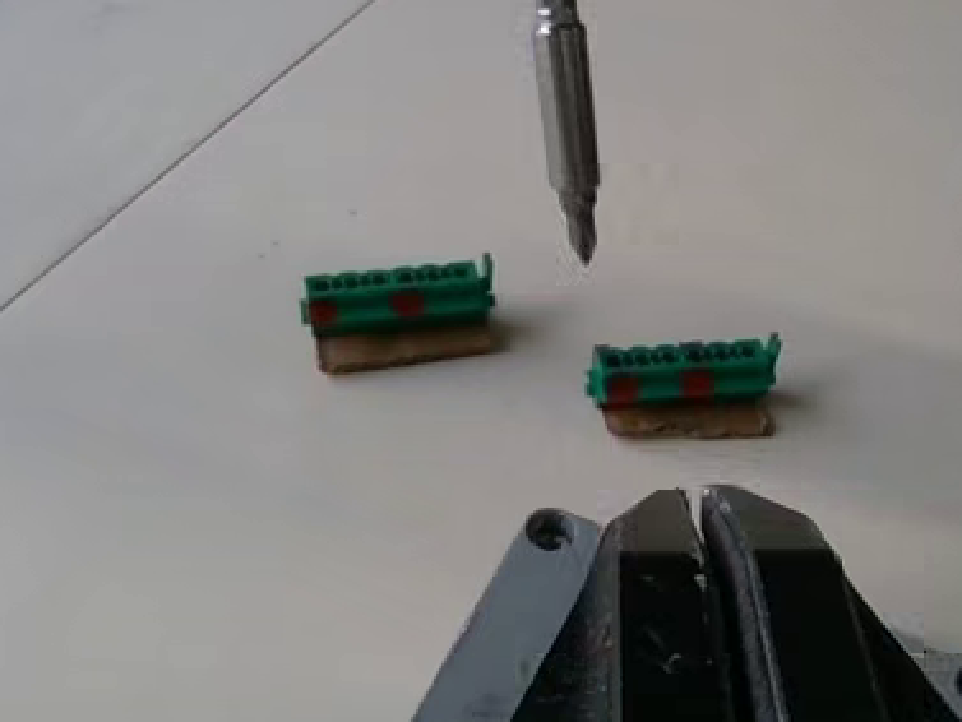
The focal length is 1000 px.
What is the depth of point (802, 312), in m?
0.28
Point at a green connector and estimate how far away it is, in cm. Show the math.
Pixel: (440, 294)
Edge pixels: (301, 311), (491, 286)
Span in pixels = √((491 − 301)² + (311 − 286)²) = 192 px
True span ≈ 4.6 cm
Depth = focal length × true span ÷ span in pixels = 1000 × 4.6 ÷ 192 = 24.0 cm
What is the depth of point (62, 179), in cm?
27.6
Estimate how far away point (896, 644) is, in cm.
7.0
